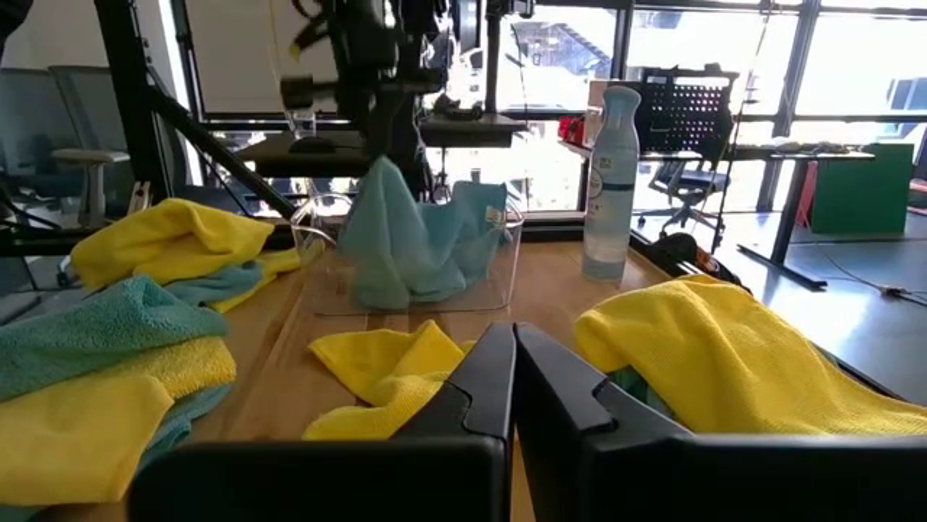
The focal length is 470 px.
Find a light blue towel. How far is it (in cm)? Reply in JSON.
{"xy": [420, 247], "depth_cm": 51.4}
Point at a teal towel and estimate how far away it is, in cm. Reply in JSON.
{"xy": [131, 319], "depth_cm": 32.7}
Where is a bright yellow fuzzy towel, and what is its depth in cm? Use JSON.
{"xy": [391, 364], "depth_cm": 41.7}
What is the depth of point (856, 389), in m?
0.31
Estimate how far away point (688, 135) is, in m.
2.32
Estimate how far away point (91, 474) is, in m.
0.26
